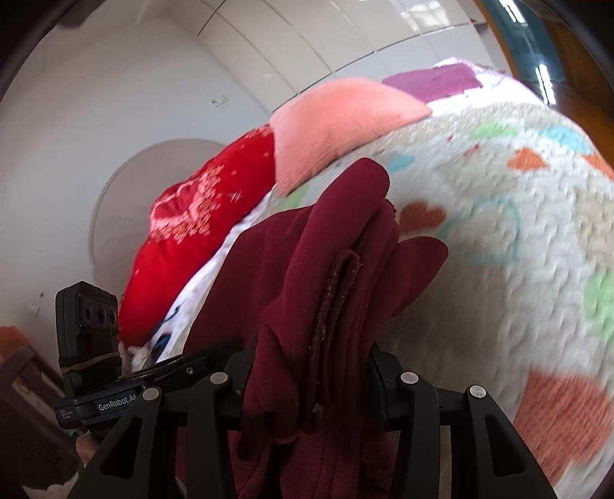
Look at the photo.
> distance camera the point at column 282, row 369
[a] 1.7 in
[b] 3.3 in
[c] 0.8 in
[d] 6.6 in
b
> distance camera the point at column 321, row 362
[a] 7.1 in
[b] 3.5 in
b
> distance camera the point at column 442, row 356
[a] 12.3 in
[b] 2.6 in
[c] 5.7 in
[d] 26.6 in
c
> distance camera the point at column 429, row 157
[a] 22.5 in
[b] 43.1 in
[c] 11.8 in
c
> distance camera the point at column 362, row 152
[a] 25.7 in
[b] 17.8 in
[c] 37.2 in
b
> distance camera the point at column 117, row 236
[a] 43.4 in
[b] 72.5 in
a
